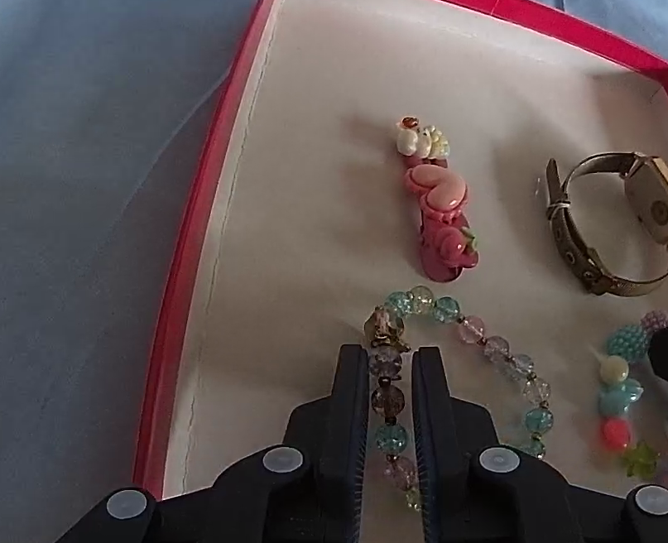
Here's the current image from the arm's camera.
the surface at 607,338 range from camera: 15.2 centimetres.
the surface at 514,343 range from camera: 14.6 centimetres.
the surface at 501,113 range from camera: 19.1 centimetres.
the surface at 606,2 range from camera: 25.6 centimetres.
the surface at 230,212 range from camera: 14.8 centimetres.
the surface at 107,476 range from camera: 11.3 centimetres.
